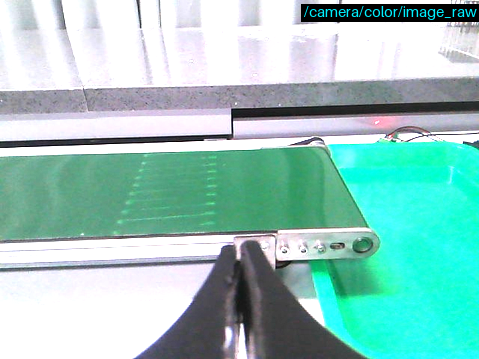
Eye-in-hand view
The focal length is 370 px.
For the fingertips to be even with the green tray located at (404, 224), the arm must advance 0.26 m.
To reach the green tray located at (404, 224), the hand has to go right.
